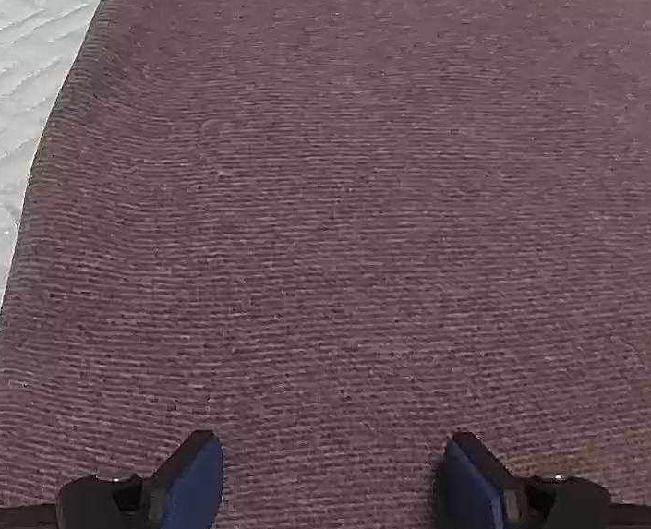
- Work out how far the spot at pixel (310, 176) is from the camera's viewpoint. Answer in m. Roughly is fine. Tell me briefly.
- The camera is separated from the spot at pixel (310, 176) by 0.21 m.
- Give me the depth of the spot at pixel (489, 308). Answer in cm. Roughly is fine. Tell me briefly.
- The spot at pixel (489, 308) sits 18 cm from the camera.
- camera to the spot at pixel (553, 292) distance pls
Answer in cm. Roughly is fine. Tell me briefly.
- The depth of the spot at pixel (553, 292) is 19 cm.
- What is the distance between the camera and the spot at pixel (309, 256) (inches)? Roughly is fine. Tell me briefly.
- In camera coordinates, the spot at pixel (309, 256) has a depth of 7 in.
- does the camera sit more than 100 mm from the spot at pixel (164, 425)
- Yes.
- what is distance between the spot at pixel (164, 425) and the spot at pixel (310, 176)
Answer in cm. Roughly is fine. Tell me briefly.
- distance from the spot at pixel (164, 425) to the spot at pixel (310, 176) is roughly 9 cm
